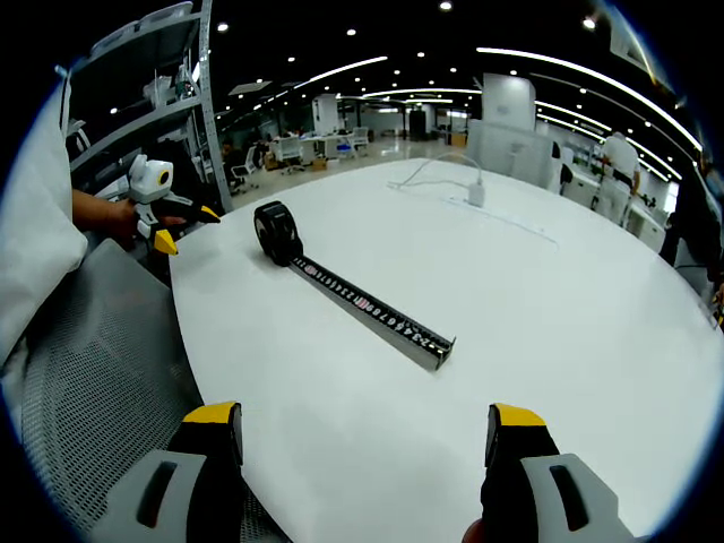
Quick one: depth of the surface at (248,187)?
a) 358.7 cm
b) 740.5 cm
a
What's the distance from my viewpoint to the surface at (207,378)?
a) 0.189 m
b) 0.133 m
a
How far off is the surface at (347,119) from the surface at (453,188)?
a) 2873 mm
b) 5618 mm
b
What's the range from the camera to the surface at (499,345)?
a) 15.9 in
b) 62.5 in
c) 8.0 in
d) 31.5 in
c
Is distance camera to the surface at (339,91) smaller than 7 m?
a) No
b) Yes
b
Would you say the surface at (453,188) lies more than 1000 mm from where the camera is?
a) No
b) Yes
a
